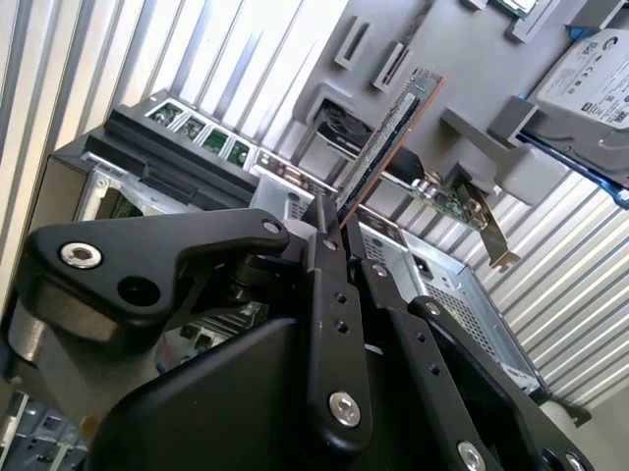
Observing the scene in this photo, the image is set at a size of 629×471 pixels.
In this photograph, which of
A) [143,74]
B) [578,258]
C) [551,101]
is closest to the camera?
[551,101]

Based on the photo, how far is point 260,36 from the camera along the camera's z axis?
30.9 centimetres

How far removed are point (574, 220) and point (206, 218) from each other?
1.400 ft

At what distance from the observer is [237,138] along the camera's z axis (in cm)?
33.3

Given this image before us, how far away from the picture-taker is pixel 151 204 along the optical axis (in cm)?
19.7

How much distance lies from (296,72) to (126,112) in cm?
15.8

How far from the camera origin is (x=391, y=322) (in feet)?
0.310

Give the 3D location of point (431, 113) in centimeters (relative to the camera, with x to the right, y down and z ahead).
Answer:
(10.3, -10.6, 33.7)

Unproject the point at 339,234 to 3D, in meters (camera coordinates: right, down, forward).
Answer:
(0.009, 0.000, 0.128)

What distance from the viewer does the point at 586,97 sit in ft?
0.896

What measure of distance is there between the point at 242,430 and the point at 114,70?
345 millimetres

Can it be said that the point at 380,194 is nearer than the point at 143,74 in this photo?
No

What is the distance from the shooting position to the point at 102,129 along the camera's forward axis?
8.10 inches

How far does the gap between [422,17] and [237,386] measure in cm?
31.8

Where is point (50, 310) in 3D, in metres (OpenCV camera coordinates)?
(-0.043, 0.013, 0.064)

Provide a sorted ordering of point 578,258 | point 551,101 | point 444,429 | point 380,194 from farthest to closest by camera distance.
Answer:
point 578,258 > point 380,194 > point 551,101 > point 444,429

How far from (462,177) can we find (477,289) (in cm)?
11.8

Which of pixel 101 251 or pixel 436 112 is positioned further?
pixel 436 112

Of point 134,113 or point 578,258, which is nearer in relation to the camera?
point 134,113

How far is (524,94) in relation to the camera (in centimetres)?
33.0

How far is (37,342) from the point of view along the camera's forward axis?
0.226ft

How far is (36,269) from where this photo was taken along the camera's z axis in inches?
2.43

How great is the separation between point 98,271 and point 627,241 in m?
0.515
